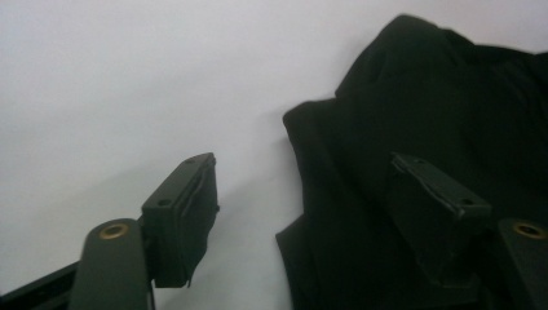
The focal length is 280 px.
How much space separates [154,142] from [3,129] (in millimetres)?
62

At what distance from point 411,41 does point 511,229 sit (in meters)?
0.14

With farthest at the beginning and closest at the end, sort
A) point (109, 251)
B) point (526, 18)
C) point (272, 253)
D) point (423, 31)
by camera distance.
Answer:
1. point (526, 18)
2. point (423, 31)
3. point (272, 253)
4. point (109, 251)

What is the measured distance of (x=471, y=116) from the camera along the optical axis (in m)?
0.17

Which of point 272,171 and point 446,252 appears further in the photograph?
point 272,171

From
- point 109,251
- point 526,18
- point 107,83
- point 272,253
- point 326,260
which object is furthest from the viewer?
point 526,18

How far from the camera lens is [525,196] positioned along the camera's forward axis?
166mm

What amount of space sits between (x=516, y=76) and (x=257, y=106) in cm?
18.5

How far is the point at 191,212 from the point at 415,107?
0.453 feet

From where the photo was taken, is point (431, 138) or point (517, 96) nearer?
point (431, 138)

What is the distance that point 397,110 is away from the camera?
153 mm

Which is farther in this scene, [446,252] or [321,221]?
[321,221]

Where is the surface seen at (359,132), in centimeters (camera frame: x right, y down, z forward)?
(4.2, -1.1, 13.8)

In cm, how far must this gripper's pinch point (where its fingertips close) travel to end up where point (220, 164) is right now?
4.3

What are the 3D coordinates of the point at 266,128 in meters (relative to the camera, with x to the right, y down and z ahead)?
(-0.004, -0.015, 0.155)

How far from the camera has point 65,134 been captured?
0.13 metres

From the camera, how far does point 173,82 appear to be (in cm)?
15.4

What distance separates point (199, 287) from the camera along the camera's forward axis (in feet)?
0.36

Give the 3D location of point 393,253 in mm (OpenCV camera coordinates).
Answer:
(43, 35, 100)

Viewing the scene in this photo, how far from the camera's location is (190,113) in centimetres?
14.7

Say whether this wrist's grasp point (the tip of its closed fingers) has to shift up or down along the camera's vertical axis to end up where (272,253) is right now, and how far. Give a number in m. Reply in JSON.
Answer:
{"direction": "down", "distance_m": 0.036}

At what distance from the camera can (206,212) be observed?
8.8 centimetres

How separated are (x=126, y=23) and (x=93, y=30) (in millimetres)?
18

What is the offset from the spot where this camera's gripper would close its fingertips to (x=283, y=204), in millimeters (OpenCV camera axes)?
(-5, 16, 22)

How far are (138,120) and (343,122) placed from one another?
0.332ft

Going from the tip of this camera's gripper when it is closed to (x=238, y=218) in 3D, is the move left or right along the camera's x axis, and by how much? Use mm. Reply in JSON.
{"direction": "left", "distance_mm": 26}

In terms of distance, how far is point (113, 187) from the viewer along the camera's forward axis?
0.12 metres
